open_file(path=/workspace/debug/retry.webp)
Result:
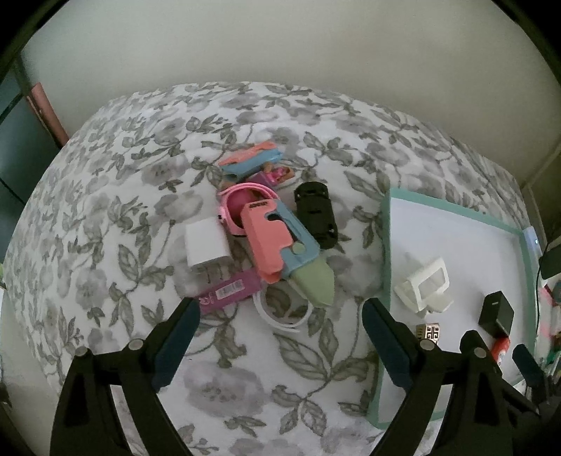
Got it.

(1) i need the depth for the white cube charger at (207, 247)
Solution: Estimated at 7.4 inches.
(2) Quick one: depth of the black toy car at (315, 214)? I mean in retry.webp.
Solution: The black toy car at (315, 214) sits about 7.9 inches away.
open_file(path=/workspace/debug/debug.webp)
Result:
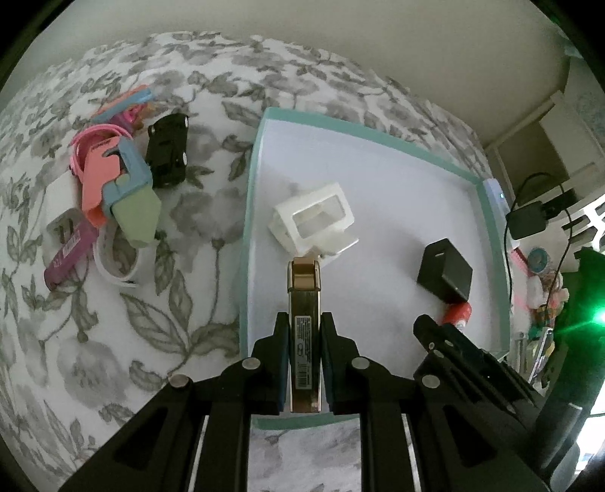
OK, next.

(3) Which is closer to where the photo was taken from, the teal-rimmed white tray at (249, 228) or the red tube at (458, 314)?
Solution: Going with the teal-rimmed white tray.
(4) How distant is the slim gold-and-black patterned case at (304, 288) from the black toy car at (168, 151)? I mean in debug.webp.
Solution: They're about 5.5 inches apart.
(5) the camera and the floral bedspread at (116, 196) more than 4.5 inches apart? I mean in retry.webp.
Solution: Yes.
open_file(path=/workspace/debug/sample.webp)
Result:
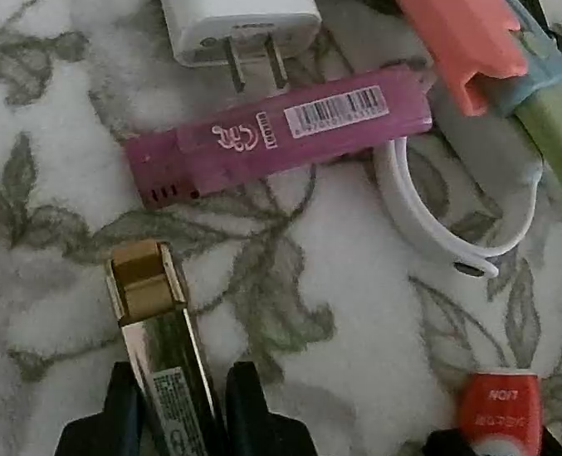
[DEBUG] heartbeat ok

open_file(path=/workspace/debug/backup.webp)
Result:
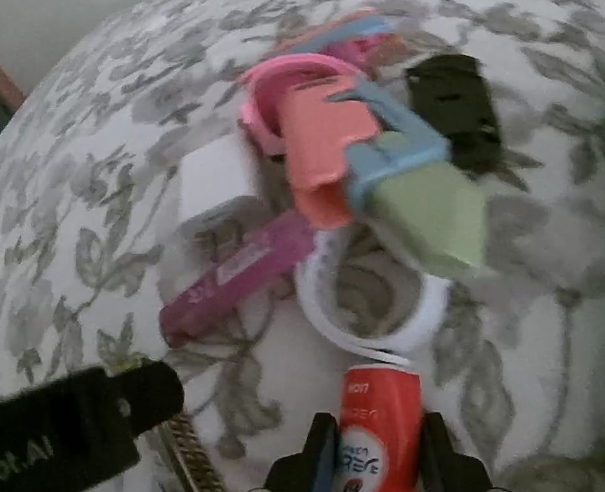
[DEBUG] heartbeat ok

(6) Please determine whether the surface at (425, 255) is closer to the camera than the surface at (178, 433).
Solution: Yes.
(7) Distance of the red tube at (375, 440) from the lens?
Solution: Somewhere near 3.8 inches.
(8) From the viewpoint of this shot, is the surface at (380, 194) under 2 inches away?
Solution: No.
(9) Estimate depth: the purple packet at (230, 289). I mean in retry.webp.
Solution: 6.8 inches from the camera.
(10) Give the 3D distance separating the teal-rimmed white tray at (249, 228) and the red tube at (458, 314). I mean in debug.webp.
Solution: Close to 7.8 inches.
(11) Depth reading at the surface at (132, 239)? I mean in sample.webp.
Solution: The surface at (132, 239) sits about 5.2 inches away.
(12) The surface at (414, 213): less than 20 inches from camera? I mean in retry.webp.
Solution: Yes.
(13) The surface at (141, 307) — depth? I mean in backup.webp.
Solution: About 7.4 inches from the camera.
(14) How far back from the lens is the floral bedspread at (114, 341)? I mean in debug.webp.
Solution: Its depth is about 4.7 inches.
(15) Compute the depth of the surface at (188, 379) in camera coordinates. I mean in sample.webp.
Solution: The surface at (188, 379) sits about 4.3 inches away.
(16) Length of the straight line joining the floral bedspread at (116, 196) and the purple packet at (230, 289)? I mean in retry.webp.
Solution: Close to 9.6 inches.
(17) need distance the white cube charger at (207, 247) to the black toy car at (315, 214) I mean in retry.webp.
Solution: Estimated: 4.2 inches.
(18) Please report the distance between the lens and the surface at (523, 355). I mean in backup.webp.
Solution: It's about 4.5 inches away.
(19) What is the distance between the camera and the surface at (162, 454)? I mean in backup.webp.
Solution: 5.7 inches.
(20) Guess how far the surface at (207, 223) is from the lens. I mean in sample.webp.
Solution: About 5.4 inches from the camera.
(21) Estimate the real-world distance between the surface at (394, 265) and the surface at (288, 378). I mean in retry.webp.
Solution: approx 6.0 inches
